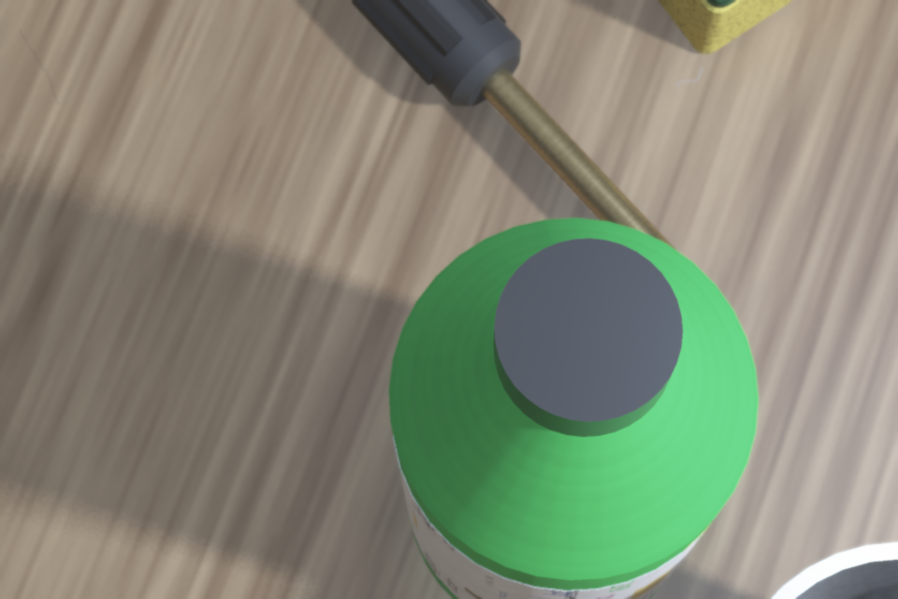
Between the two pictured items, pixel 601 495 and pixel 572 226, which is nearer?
pixel 601 495

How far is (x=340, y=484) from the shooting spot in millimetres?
483

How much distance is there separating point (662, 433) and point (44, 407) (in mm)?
199

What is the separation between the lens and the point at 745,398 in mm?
364

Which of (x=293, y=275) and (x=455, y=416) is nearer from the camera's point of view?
(x=455, y=416)

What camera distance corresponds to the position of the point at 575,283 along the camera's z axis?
32.2cm

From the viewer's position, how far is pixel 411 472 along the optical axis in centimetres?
36.5

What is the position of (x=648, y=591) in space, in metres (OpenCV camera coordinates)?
(0.043, 0.062, 0.429)

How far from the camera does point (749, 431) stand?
36.5 centimetres

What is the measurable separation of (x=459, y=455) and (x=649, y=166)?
0.169m

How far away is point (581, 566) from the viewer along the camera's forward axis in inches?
14.11

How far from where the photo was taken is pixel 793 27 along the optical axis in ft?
1.677

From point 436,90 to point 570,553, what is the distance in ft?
0.598

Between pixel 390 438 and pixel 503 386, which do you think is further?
pixel 390 438

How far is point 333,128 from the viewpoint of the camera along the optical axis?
50.6 cm

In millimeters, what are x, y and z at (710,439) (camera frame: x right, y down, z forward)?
(46, 25, 354)
